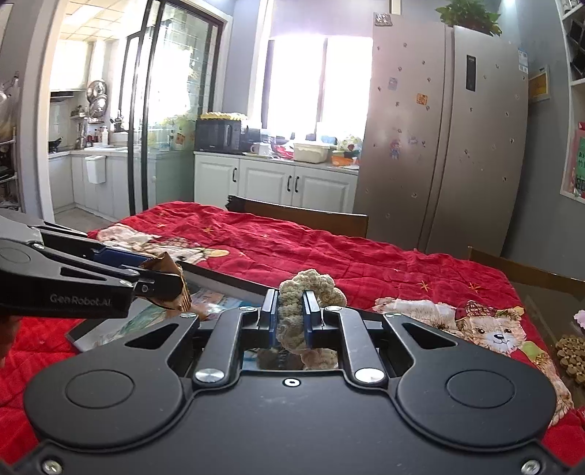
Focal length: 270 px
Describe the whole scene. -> A dark gripper is held over a table covered with a red patterned cloth, where crumpled tan and brown items lie. Behind the table are wooden chair backs, a tall silver refrigerator with a plant on top, and white cabinets below a bright window. On the left, a glass sliding door opens to another room with a counter and hanging pans.
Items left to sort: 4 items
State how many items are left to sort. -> 4 items
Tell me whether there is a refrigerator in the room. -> Yes, there is.
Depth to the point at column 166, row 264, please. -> 17.8cm
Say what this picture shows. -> A black gripper reaches over a table with a red patterned cloth, with crumpled brownish items on the table and a kitchen area behind it.
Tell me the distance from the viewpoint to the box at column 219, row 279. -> 37.2cm
